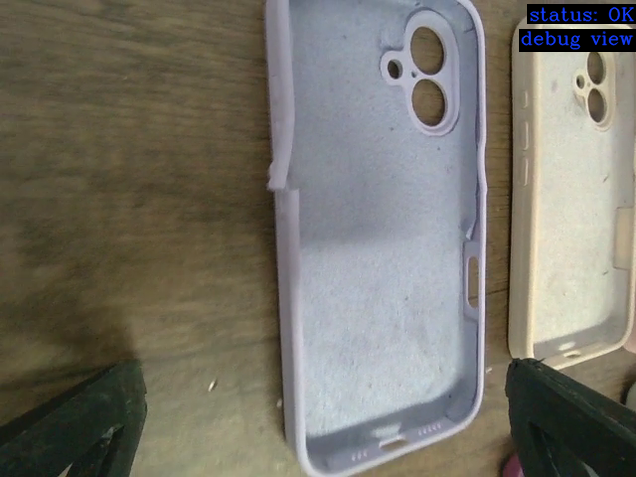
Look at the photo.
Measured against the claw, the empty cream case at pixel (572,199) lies right.
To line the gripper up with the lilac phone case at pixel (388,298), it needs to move 0.022 metres to the right.
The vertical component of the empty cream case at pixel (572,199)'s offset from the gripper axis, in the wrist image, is 0.015 metres up.
